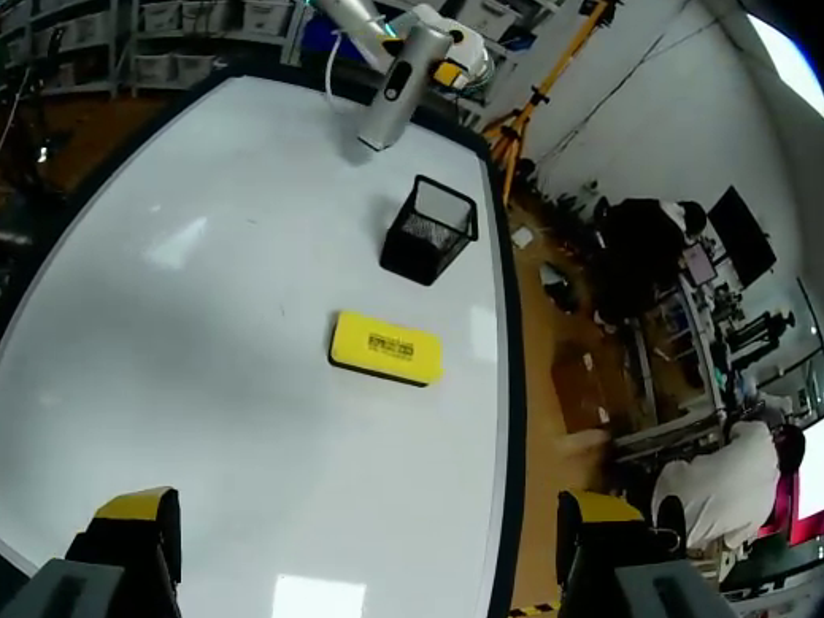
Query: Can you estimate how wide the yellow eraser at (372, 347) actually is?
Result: Roughly 5.2cm.
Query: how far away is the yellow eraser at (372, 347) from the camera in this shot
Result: Roughly 31.6cm.
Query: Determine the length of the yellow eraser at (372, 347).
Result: Roughly 10.9cm.
